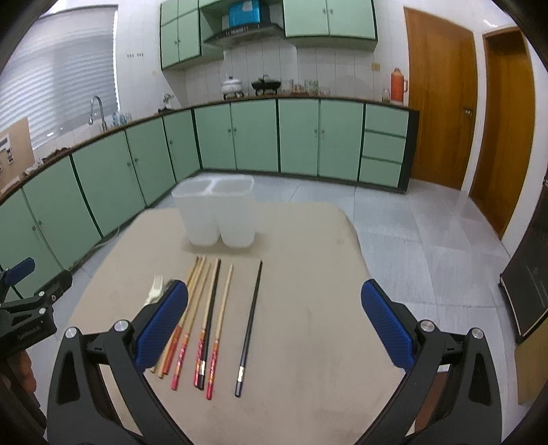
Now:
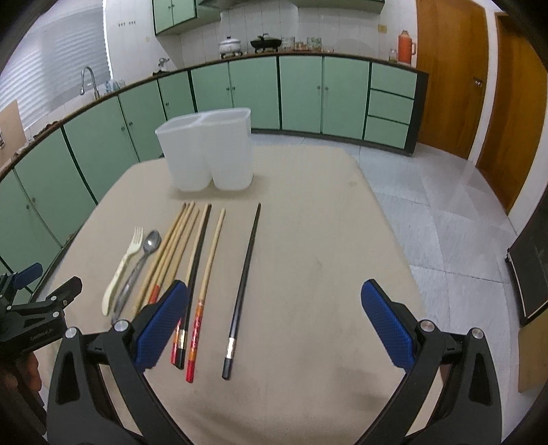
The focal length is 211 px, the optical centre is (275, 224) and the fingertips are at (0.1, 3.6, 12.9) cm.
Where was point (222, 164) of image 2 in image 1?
[230, 226]
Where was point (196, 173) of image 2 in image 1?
[206, 231]
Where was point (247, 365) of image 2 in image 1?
[254, 386]
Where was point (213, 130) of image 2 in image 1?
[222, 199]
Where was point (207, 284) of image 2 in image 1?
[221, 326]
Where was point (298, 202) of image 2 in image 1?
[294, 260]
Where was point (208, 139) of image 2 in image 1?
[218, 206]
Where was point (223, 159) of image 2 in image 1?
[231, 223]
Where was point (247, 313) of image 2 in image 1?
[254, 349]
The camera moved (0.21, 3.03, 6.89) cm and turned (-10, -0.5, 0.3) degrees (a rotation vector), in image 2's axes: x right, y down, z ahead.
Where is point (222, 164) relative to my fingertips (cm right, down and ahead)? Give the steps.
Match in image 1: (230, 226)
Lens distortion: too large to triangulate
Depth ~ 30.7 cm
Right of the camera ~ -8.1 cm
Down from the camera ~ -9.2 cm
Offset = (right, down, depth) - fingertips = (-8.1, -9.2, 30.7) - (0.1, 3.6, 12.9) = (-8.2, -12.8, 17.8) cm
If I closed now, would that point be between the fingertips? no
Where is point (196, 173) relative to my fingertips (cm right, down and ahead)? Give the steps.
Match in image 1: (206, 231)
Lens distortion: too large to triangulate
Depth ~ 32.9 cm
Right of the camera ~ -13.3 cm
Down from the camera ~ -8.5 cm
Offset = (right, down, depth) - fingertips = (-13.3, -8.5, 32.9) - (0.1, 3.6, 12.9) = (-13.4, -12.1, 20.0) cm
If I closed now, would that point be between the fingertips? no
